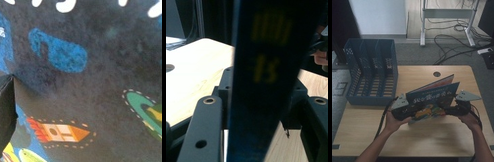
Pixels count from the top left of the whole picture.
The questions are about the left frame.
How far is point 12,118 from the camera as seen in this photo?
0.09 meters

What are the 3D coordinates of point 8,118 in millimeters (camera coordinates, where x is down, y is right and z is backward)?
(16, -31, -89)

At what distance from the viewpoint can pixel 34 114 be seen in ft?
0.37

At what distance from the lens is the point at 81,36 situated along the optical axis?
68 mm

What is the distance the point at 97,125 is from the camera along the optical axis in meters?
0.09

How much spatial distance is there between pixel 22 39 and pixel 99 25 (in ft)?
0.11

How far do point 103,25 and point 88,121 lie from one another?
42 millimetres

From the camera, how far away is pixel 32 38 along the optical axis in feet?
0.26

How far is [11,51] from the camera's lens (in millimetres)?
90

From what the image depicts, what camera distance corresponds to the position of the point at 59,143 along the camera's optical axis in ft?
0.38

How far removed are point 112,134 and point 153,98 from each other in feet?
0.09

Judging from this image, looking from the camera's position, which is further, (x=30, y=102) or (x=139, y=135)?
(x=30, y=102)

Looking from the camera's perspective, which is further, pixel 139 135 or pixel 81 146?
pixel 81 146

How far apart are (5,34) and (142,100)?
0.06 m

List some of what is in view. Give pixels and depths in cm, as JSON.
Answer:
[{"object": "cover", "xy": [134, 81], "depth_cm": 6.6}]

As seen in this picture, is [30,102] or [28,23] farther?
[30,102]

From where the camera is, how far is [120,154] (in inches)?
3.50

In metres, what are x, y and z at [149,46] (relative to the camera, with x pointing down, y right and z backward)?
(-0.009, 0.018, -0.057)
